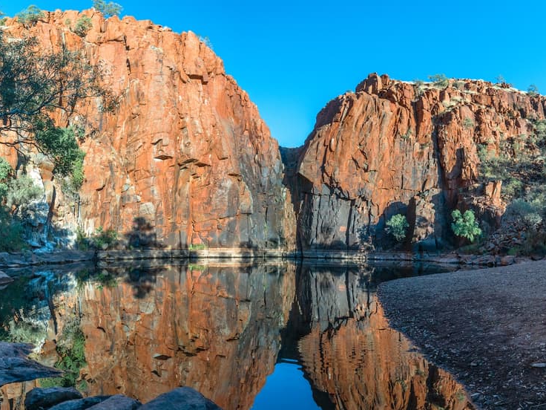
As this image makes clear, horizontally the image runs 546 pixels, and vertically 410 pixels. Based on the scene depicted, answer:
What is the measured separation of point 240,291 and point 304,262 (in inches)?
1320

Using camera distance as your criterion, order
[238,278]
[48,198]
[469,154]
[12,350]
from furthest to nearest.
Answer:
[469,154] > [48,198] > [238,278] > [12,350]

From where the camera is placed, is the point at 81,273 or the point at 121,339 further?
the point at 81,273

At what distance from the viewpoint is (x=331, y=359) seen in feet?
30.8

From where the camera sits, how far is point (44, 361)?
30.4 feet

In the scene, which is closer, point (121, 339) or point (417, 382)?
point (417, 382)

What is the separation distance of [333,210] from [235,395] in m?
61.2

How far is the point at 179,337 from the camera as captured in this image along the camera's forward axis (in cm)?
1133

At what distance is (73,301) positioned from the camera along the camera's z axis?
17.5 metres

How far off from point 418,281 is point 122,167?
47677 millimetres

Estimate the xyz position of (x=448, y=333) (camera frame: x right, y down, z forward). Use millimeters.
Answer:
(4615, 3364, 10132)

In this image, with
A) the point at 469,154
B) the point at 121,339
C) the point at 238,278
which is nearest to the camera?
the point at 121,339

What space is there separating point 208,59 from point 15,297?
59.3 meters

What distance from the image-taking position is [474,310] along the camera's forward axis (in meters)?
11.7

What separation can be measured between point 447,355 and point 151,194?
54.7 metres

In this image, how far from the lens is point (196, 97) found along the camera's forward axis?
64.9 metres

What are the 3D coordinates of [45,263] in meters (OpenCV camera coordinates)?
(-22.63, 5.80, 39.09)

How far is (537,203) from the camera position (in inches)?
1572

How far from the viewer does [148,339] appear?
36.3ft

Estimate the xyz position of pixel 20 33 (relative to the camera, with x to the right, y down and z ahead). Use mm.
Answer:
(-36420, -24671, 56675)

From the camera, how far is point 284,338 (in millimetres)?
11793

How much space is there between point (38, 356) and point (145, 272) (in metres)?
24.8

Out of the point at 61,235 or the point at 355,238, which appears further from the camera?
the point at 355,238
